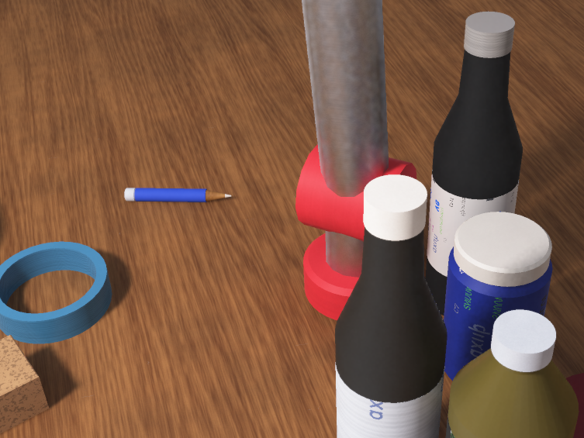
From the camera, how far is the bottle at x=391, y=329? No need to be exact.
Looks like 0.46 m.
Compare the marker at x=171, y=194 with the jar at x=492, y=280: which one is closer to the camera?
That's the jar.
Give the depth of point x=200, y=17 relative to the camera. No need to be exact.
Approximately 1.11 m.
